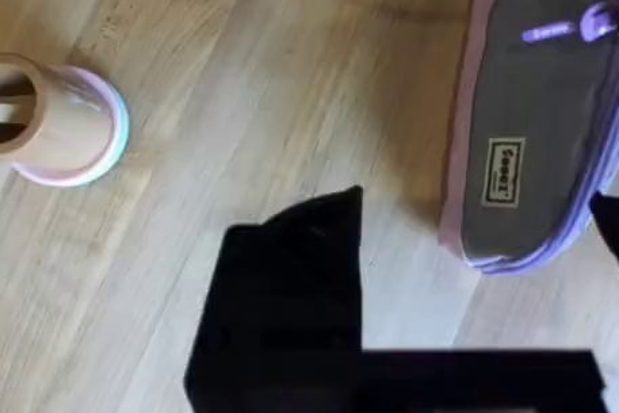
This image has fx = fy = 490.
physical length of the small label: 1.5 inches
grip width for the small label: 0.8 inches
